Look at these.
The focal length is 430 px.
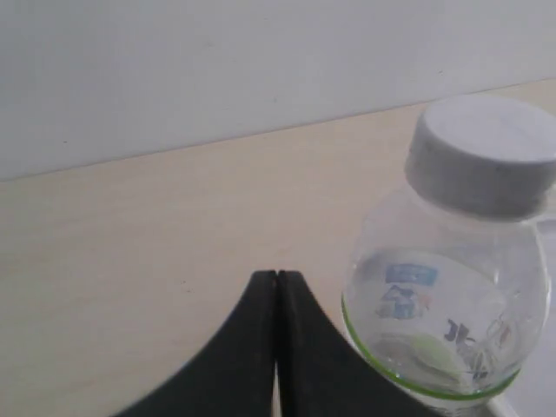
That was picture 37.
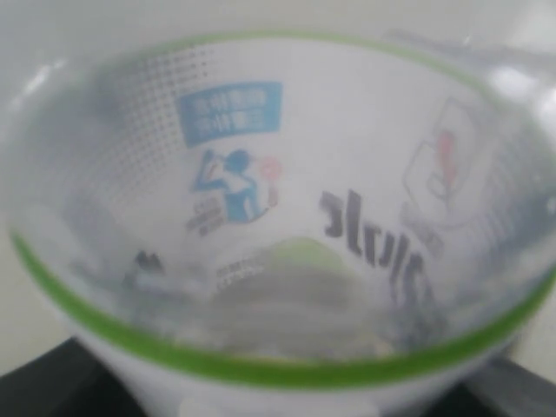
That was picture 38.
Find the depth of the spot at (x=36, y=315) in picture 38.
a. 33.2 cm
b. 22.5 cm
b.
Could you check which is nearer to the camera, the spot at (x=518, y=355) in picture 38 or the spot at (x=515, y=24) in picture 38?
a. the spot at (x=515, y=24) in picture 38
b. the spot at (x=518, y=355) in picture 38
b.
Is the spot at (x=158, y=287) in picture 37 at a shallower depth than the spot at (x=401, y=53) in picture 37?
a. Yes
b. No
a.
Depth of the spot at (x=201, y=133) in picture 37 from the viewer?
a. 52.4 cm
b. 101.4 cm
a.
